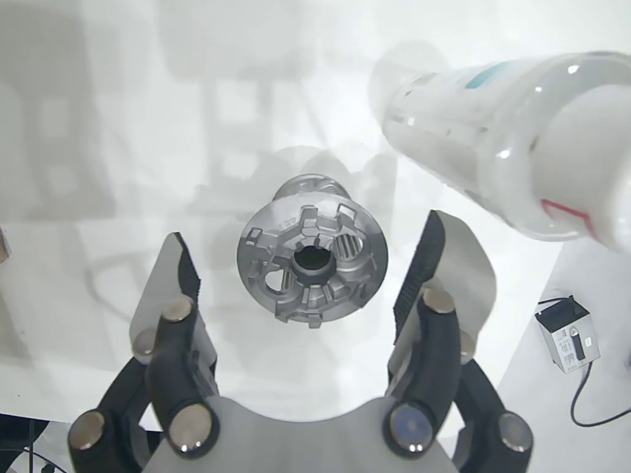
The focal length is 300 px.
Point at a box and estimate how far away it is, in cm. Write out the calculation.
Pixel: (567, 324)
Endpoints: (546, 343), (592, 325)
Size in the image = √((592 - 546)² + (343 - 325)²) = 49 px
Physical size ≈ 13.5 cm
Depth = focal length · physical size / size in the image = 300 · 13.5 / 49 = 82.7 cm
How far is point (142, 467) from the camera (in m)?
0.064
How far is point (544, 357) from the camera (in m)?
0.997
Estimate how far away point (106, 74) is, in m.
0.135
